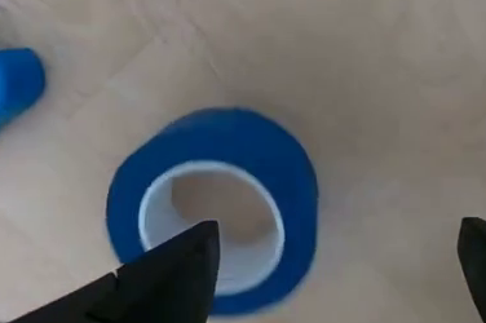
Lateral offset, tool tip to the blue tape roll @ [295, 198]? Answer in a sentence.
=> With respect to the gripper tips, the lateral displacement of the blue tape roll @ [295, 198] is 0.011 m left.
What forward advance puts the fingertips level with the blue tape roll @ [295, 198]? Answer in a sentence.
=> Only counting the approach direction, the blue tape roll @ [295, 198] is forward of the fingertip plane by 0.012 m.
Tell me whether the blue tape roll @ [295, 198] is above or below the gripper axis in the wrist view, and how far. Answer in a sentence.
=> Seen from the wrist camera, the blue tape roll @ [295, 198] sits off the gripper axis vertically, at 0.005 m up.
